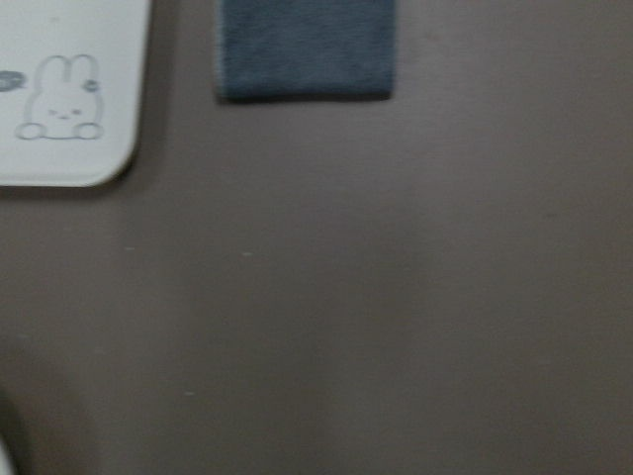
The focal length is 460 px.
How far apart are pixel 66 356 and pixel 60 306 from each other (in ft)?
0.109

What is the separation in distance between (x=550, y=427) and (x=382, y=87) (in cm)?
24.0

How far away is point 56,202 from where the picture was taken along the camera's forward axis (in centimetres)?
31.2

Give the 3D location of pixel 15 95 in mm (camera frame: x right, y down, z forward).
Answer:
(-215, -100, 324)

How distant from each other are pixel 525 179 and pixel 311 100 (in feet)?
0.499

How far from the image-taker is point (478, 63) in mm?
311

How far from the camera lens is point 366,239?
299mm

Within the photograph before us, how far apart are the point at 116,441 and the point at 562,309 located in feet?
0.964

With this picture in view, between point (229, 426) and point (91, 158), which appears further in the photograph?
point (91, 158)

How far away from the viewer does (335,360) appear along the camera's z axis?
29.0 centimetres

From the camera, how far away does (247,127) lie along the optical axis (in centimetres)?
31.2

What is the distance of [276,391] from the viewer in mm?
289

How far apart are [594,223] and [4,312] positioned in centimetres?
39.2

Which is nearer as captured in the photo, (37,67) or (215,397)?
(215,397)

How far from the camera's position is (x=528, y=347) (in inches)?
11.25

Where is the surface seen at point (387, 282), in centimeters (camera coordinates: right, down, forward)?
(4.5, 3.0, 29.5)

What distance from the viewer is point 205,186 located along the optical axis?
1.012 feet

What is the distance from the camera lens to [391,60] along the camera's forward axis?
12.10 inches

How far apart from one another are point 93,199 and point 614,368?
1.162ft

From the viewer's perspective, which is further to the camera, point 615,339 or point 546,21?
point 546,21

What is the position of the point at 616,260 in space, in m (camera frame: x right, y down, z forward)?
(0.190, 0.016, 0.290)
